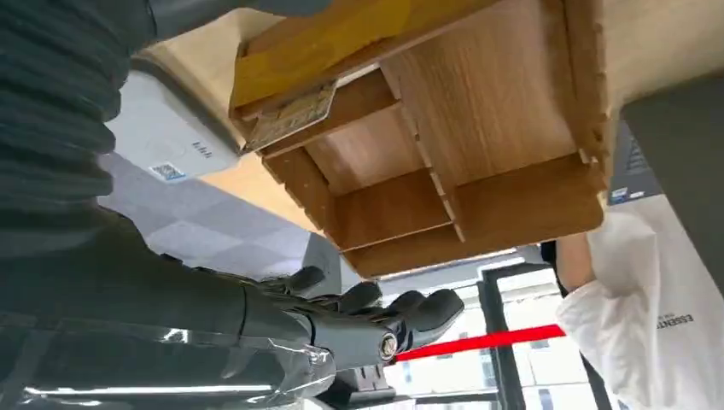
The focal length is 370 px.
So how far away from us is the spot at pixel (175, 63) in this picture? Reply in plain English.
About 27.2 cm from the camera.
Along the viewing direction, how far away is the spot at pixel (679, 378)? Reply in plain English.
79.5 cm.
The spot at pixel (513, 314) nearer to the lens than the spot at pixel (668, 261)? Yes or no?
No.
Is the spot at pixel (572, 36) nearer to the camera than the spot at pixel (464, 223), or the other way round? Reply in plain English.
The spot at pixel (572, 36) sits closer.
